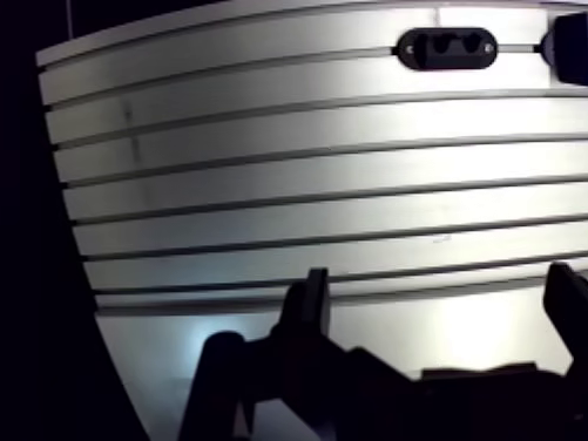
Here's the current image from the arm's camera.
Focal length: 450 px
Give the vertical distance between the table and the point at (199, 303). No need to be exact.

0 millimeters

